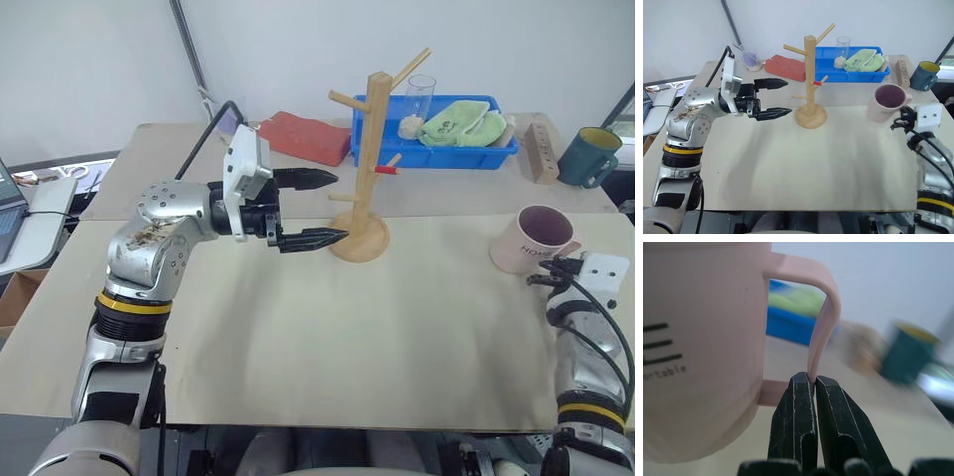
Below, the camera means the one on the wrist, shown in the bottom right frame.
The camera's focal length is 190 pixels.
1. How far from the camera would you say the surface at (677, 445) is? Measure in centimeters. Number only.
8.3
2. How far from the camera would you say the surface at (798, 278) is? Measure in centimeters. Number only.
6.8
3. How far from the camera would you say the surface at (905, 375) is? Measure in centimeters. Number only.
35.8
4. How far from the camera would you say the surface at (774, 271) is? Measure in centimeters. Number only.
6.9
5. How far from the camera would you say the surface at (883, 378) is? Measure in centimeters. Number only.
37.9
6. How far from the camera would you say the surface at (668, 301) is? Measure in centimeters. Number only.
6.4
